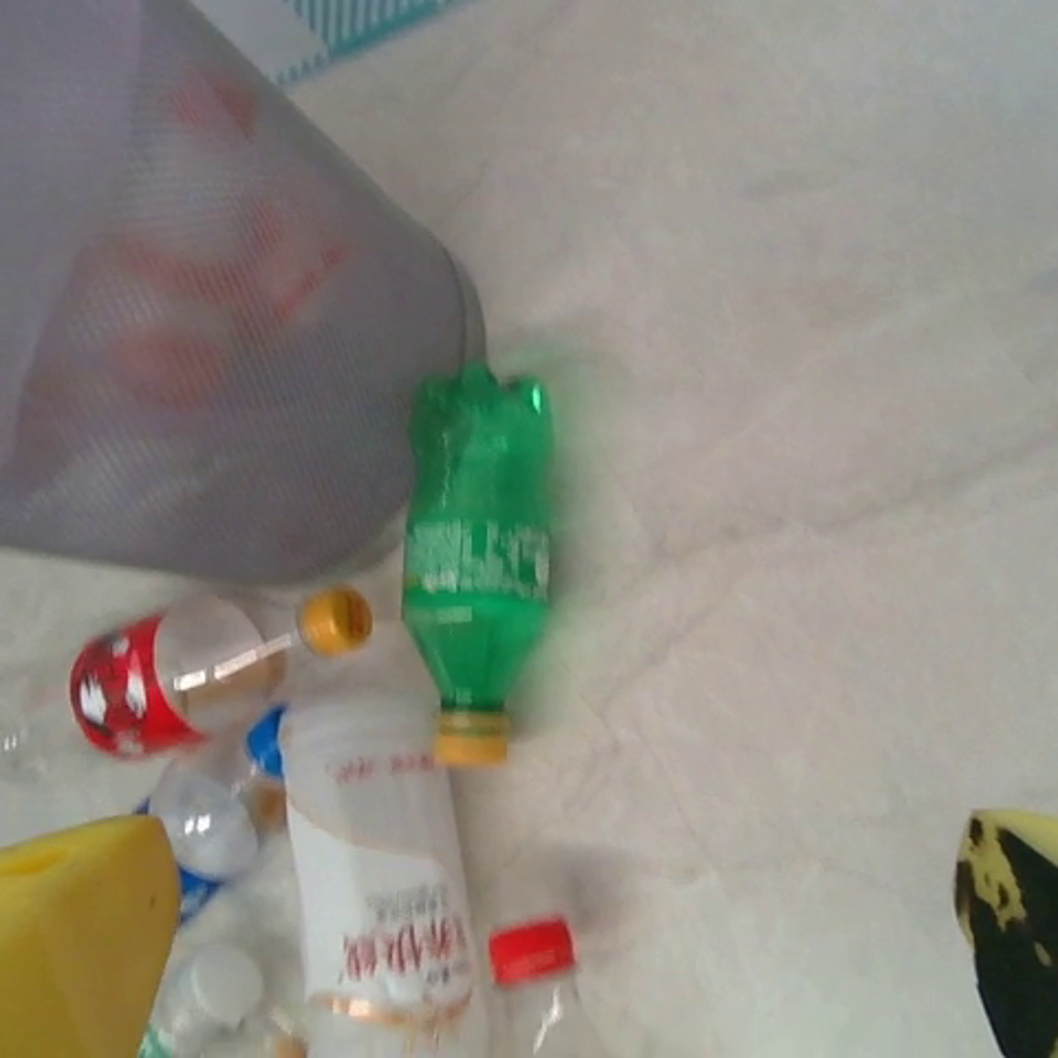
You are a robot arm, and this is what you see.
Q: Can the hand, opened 0.09 m, get around the green bottle at (x=477, y=541)?
A: Yes
Q: Please compare the bin at (x=186, y=287) and the green bottle at (x=477, y=541) and say which is nearer to the camera.
A: The bin
Q: Please estimate the real-world length of the green bottle at (x=477, y=541), taking its longest visible dimension. [m]
A: 0.157 m
Q: What's the length of the vector from the green bottle at (x=477, y=541) to the bin at (x=186, y=287) in m?
A: 0.135 m
